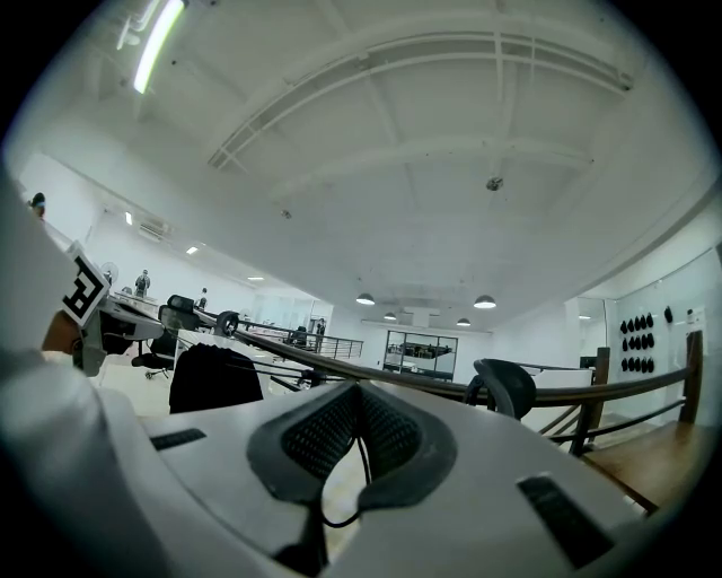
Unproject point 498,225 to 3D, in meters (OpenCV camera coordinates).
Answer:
(2.489, -1.294, 2.472)

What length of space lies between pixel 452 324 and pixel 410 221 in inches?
182.47

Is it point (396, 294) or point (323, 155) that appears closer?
point (323, 155)

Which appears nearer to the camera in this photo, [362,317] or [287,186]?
[287,186]

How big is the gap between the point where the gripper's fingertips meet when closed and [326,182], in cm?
314.5

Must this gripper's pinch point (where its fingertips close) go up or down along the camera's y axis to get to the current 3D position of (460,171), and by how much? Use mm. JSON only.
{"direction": "up", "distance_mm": 1837}

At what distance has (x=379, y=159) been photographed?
6.692 ft

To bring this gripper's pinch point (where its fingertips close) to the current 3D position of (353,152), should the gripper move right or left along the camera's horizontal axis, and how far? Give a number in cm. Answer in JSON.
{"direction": "left", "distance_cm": 9.5}

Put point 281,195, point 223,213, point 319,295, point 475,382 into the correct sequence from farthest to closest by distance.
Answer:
1. point 319,295
2. point 281,195
3. point 223,213
4. point 475,382

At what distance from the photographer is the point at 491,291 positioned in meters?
4.416

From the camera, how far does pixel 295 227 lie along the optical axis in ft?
11.301

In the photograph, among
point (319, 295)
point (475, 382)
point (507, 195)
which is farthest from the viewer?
point (319, 295)

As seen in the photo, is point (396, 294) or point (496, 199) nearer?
point (496, 199)

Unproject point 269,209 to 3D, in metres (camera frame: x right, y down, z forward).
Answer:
(-1.801, -1.710, 2.900)

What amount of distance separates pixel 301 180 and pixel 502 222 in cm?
359.2

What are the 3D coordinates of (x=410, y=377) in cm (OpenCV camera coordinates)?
(21.8, 36.0, 70.1)

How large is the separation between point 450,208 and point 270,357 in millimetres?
3239

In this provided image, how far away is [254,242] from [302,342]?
11.144 ft

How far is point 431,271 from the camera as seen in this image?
171.77 inches

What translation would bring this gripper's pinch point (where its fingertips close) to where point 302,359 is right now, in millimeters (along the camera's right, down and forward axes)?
(-320, 303, 797)

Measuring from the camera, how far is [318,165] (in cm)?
222.2

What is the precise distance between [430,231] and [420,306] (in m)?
3.527

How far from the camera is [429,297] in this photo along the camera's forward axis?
5.777 metres

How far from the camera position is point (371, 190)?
8.463 ft

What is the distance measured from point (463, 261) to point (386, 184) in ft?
8.401

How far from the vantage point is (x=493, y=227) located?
2.555 meters

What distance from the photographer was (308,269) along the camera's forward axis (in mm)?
4159
